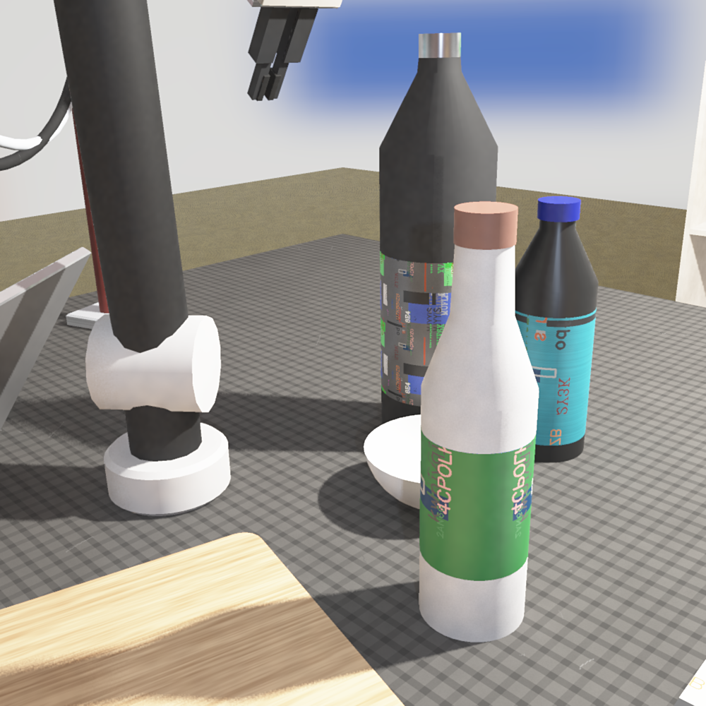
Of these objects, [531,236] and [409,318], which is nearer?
[409,318]

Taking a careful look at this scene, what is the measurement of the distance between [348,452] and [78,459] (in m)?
0.22

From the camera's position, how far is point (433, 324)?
1.981 feet

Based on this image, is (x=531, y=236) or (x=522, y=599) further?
(x=531, y=236)

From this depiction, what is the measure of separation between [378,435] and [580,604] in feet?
0.63

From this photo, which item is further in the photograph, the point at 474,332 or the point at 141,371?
the point at 141,371

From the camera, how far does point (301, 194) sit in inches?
208.07

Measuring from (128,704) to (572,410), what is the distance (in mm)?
371

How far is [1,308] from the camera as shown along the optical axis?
482 mm

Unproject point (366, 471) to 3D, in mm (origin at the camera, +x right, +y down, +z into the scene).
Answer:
(11, 90, 617)

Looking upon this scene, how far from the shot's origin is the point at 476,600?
429 mm

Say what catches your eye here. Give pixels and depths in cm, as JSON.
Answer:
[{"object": "bottle", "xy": [558, 327], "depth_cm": 58.4}]

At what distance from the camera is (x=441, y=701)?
15.74 inches

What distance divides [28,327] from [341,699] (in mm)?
332

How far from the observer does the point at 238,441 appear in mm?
668

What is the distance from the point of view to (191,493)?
0.56 m

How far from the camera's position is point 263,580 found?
492 mm

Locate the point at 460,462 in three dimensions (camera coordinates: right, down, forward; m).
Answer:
(0.054, 0.055, 0.402)
